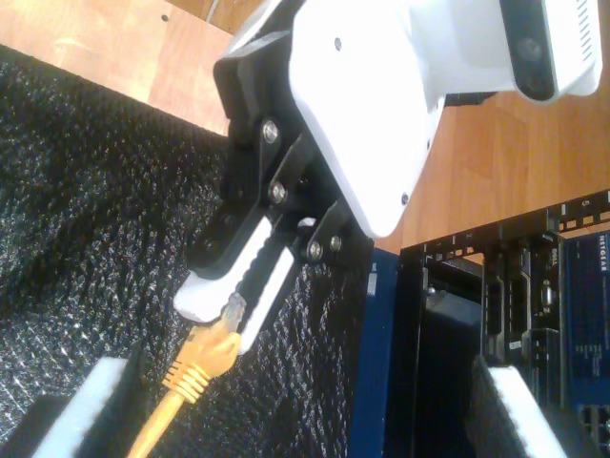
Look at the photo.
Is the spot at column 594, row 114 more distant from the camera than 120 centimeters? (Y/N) Y
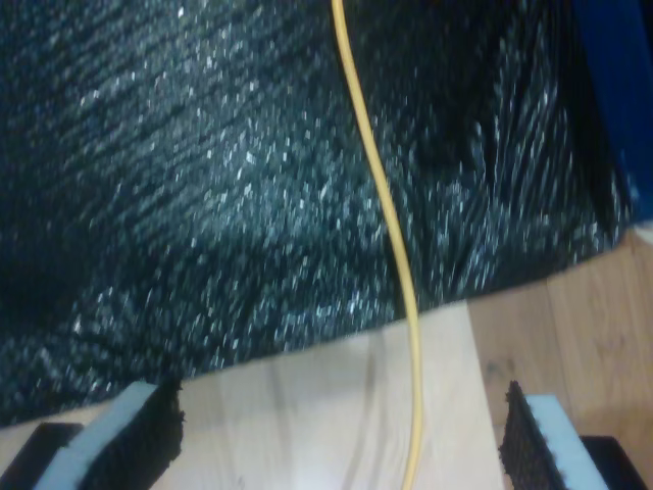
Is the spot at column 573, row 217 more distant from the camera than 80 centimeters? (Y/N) N
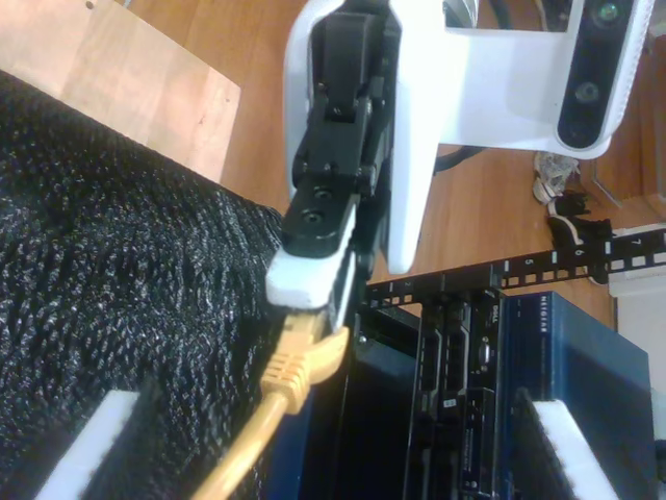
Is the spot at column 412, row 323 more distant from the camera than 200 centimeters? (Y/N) N
